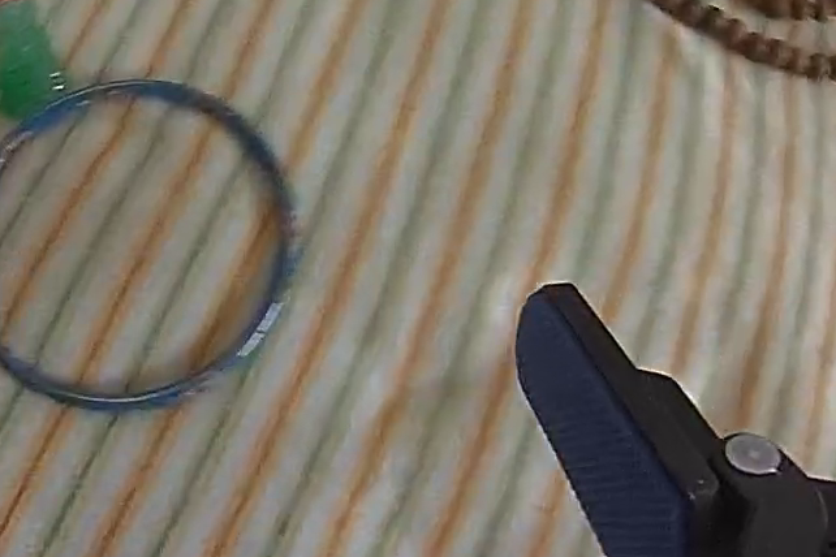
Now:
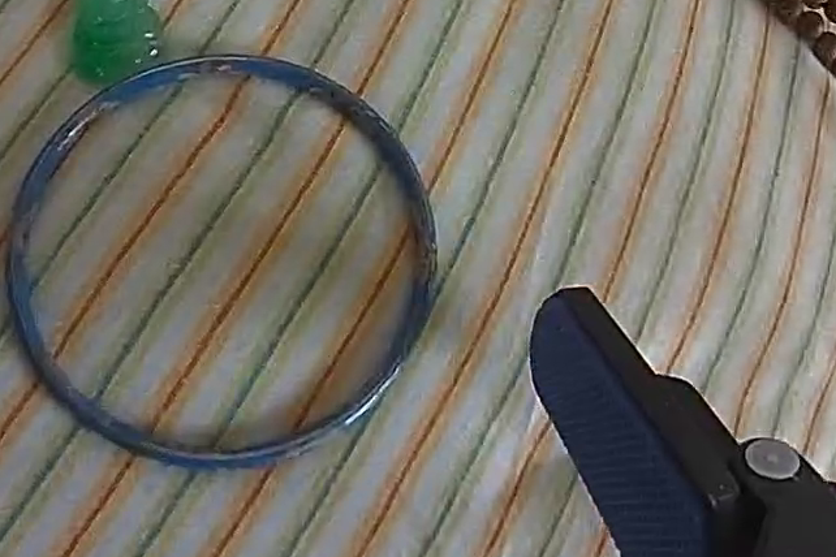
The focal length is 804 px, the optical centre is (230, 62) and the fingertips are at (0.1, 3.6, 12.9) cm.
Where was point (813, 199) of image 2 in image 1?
[662, 136]
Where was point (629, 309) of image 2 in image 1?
[479, 251]
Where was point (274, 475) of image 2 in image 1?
[179, 411]
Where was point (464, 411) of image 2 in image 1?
[335, 348]
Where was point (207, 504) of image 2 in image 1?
[128, 439]
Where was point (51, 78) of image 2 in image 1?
out of view
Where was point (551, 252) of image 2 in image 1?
[400, 210]
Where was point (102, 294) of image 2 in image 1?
[32, 281]
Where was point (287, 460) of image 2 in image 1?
[188, 397]
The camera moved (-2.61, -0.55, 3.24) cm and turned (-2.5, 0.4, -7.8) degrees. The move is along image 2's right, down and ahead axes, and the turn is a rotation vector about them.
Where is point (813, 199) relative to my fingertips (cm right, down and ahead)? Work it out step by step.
Match in image 1: (662, 136)
Lens distortion: too large to triangulate
Estimated depth ≈ 12.9 cm
Right of the camera ≈ 11.8 cm
Down from the camera ≈ 2.8 cm
Offset = (right, down, depth) - fingertips = (11.8, 2.8, 12.9) - (0.1, 3.6, 12.9) = (11.7, -0.8, 0.0) cm
Would closing now pinch that exact spot? no
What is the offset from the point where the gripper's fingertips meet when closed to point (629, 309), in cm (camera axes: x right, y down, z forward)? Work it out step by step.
Match in image 1: (479, 251)
Lens distortion: too large to triangulate
Estimated depth ≈ 12.3 cm
Right of the camera ≈ 7.0 cm
Down from the camera ≈ 4.3 cm
Offset = (right, down, depth) - fingertips = (7.0, 4.3, 12.3) - (0.1, 3.6, 12.9) = (6.9, 0.7, -0.6) cm
Would closing now pinch that exact spot? no
